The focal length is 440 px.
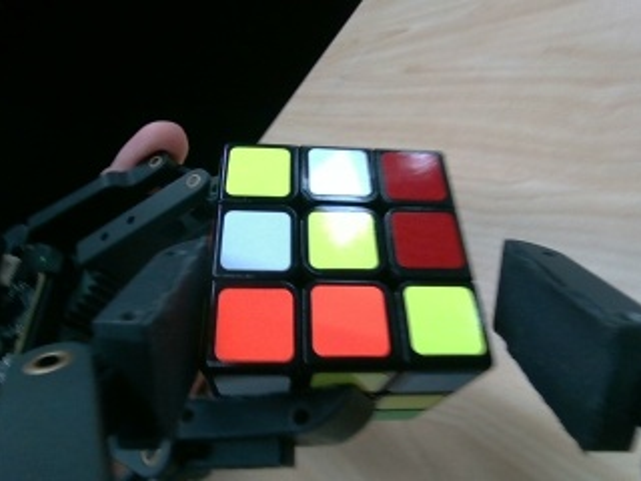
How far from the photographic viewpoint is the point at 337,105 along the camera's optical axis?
39.8 cm

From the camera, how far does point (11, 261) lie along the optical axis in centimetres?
12.9

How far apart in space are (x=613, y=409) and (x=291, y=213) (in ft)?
0.257

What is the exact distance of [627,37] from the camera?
226 mm

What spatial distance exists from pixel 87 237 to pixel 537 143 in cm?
21.4

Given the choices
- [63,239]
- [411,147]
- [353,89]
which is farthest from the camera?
[353,89]

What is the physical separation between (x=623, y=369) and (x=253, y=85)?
950 millimetres

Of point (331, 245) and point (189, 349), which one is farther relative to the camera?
point (331, 245)

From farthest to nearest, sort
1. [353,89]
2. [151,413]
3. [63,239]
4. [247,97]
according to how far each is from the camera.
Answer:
[247,97] > [353,89] > [63,239] > [151,413]

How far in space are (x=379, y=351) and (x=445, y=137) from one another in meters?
0.213

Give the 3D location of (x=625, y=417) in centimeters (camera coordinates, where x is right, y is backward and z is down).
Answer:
(4.8, -6.8, 2.8)

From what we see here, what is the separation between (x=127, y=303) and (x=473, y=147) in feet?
0.767

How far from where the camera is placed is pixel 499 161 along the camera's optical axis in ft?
0.778

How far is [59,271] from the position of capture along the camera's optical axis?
132 millimetres

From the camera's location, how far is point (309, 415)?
0.100m

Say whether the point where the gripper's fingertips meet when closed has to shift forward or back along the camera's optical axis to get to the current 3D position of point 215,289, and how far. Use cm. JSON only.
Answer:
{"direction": "back", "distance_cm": 2.4}

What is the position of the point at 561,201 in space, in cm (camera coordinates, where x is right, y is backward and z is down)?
(11.1, -20.0, -1.8)

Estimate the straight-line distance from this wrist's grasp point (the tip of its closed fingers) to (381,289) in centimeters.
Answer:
1.2

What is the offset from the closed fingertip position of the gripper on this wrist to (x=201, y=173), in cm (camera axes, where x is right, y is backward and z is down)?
(-4.7, -2.8, -2.8)

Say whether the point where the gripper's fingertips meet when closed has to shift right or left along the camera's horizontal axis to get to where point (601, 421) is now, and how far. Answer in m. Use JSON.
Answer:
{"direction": "right", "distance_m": 0.036}

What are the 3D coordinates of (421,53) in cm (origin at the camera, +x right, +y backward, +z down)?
(8.2, -35.3, -15.2)

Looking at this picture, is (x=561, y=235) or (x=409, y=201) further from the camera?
(x=561, y=235)

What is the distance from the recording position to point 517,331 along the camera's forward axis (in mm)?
91

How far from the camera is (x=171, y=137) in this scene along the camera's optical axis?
15.6 centimetres

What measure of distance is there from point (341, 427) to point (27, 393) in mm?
68

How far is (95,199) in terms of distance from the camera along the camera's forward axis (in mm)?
147

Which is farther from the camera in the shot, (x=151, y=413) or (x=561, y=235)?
(x=561, y=235)
